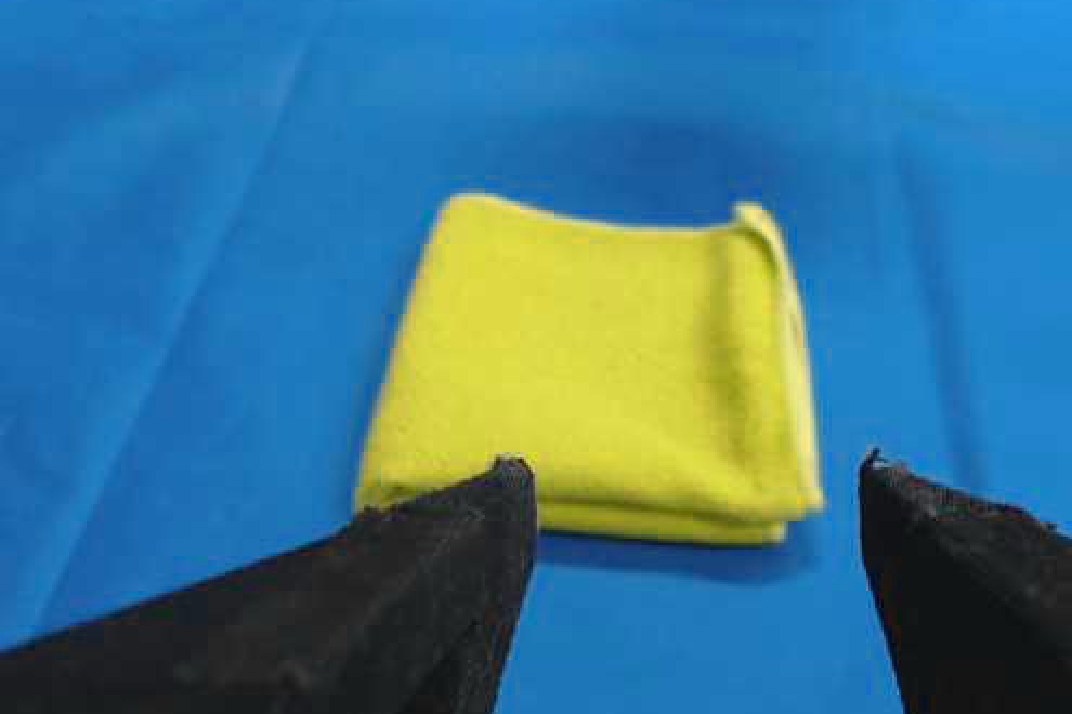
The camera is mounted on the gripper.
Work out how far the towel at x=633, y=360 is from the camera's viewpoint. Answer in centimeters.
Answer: 48.1 cm or so.
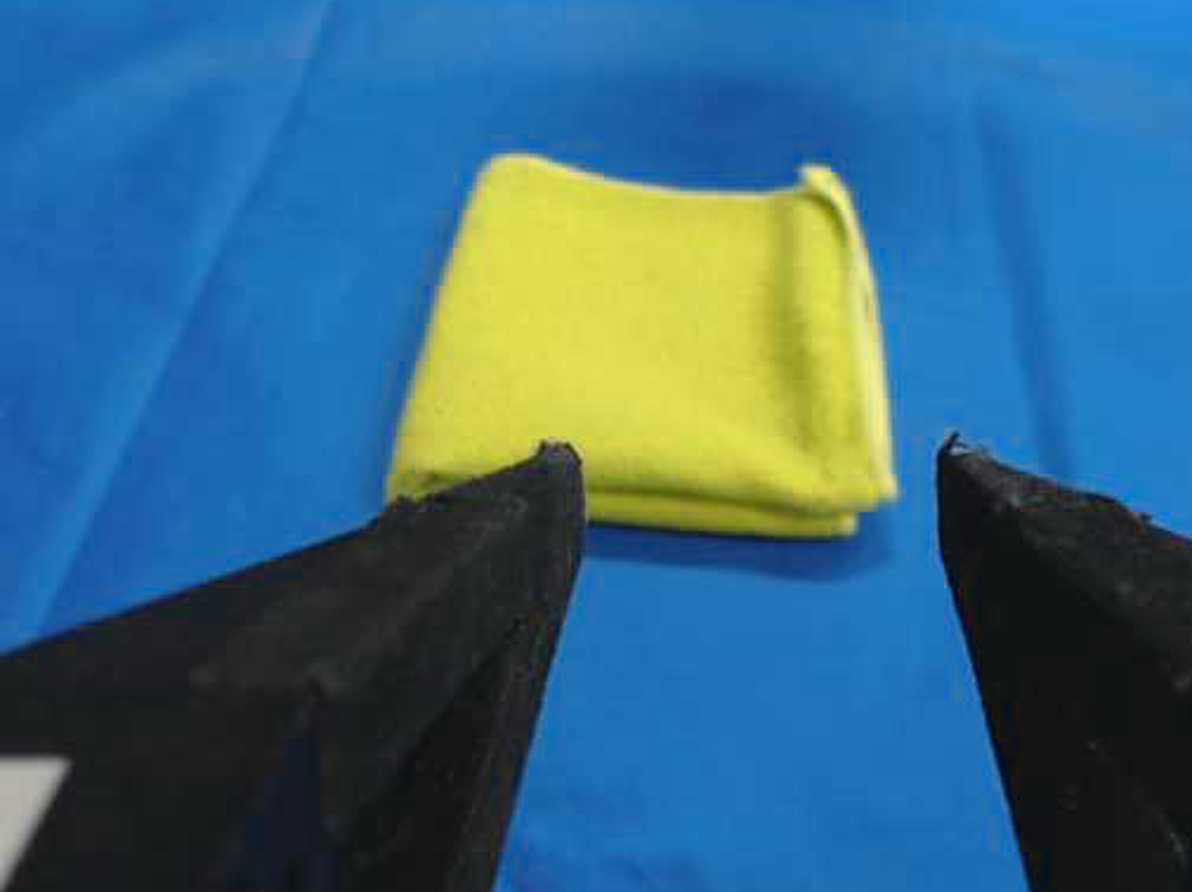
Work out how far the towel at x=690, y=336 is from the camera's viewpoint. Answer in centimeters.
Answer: 48.1 cm or so.
